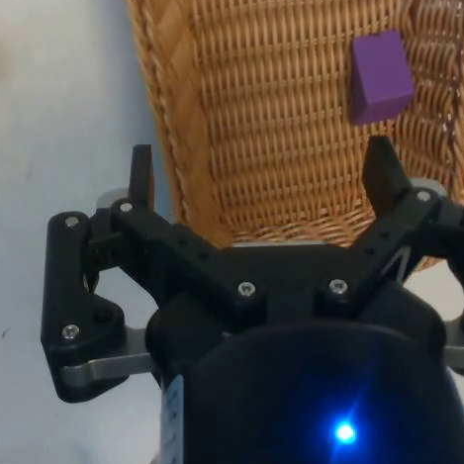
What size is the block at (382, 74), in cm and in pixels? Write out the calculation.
Real size ≈ 5.5 cm
Opposite edges: (382, 32), (382, 120)
Apparent size = 120 − 32 = 88 px
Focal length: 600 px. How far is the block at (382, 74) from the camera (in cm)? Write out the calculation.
Distance from the camera = focal length × real size ÷ apparent size = 600 × 5.5 ÷ 88 = 37.5 cm
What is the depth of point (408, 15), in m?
0.361
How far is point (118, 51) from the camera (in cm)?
38.9
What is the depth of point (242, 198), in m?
0.444
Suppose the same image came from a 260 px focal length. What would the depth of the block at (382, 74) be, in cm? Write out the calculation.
Distance from the camera = focal length × real size ÷ apparent size = 260 × 5.5 ÷ 88 = 16.2 cm
